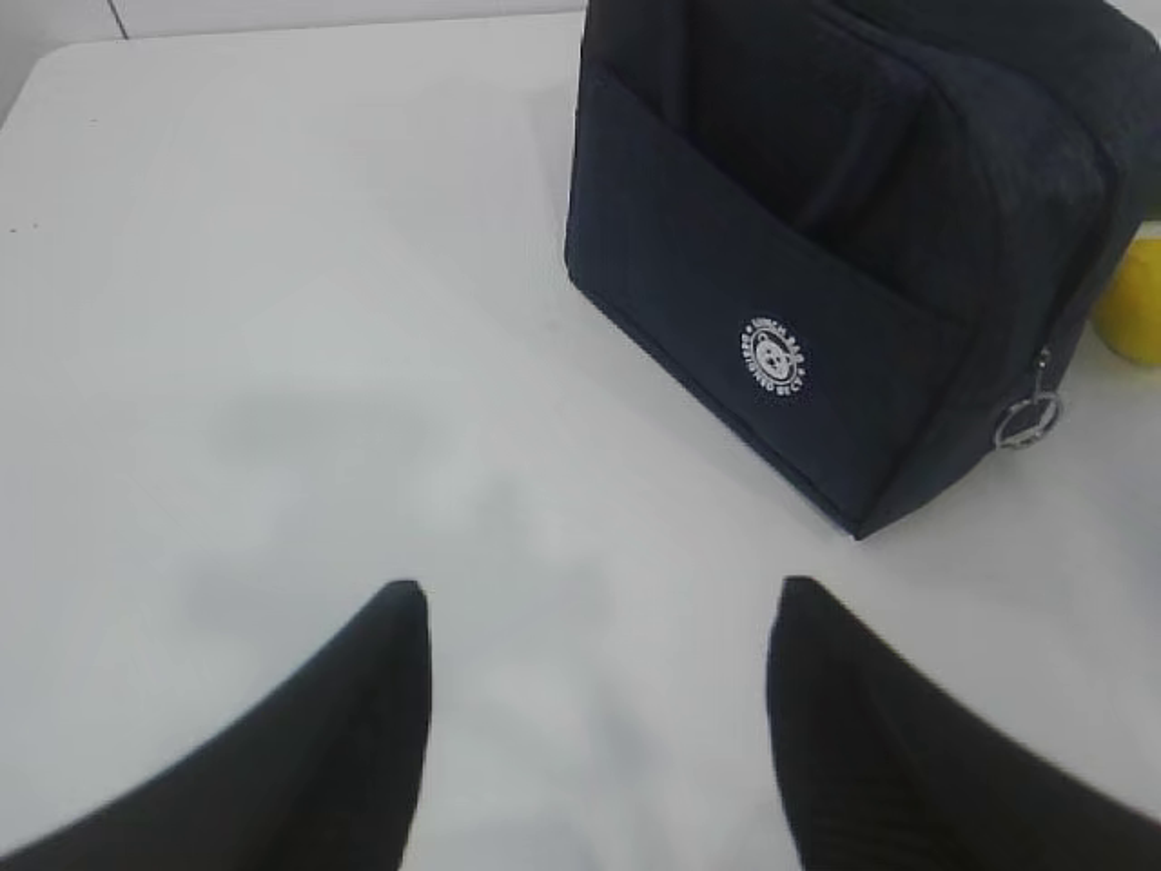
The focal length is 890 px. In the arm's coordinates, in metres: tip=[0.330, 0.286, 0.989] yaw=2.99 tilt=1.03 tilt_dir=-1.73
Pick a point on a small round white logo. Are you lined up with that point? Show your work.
Small round white logo: at (777, 351)
Where the gripper would land, going straight down: below the picture
Offset right in the picture ≈ 0.077 m
Offset up in the picture ≈ 0.190 m
Picture right, in the arm's axes = (cos(yaw), sin(yaw)) = (cos(2.99), sin(2.99)) = (-0.989, 0.151)
Picture up, in the arm's axes = (-sin(yaw), cos(yaw)) = (-0.151, -0.989)
Move = offset right × picture right + offset up × picture up = 0.077 × (-0.989, 0.151) + 0.190 × (-0.151, -0.989) = (-0.105, -0.176) m
Target = tip + move = (0.330, 0.286) + (-0.105, -0.176) = (0.225, 0.110) m
Length of the move = √((-0.105)² + (-0.176)²) = 0.205 m
Lined up (within 0.02 m)? 0.205 ≥ 0.02, so no
